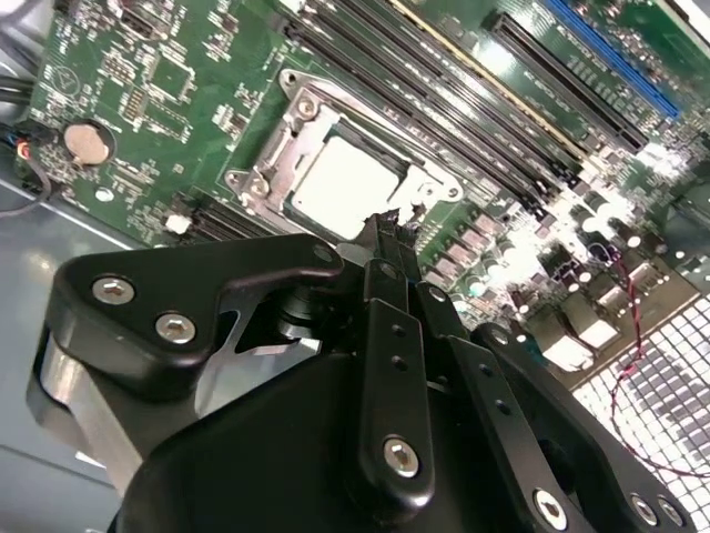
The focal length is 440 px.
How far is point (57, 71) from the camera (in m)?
0.20
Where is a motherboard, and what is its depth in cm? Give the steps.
Position in the image: (530, 133)
Edges: (59, 183), (691, 183)
Size in pixels = 691 - 59 = 632 px
Actual size ≈ 31.7 cm
Depth = focal length × actual size / size in pixels = 440 × 31.7 / 632 = 22.1 cm
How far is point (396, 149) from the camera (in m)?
0.21
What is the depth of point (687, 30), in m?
0.12
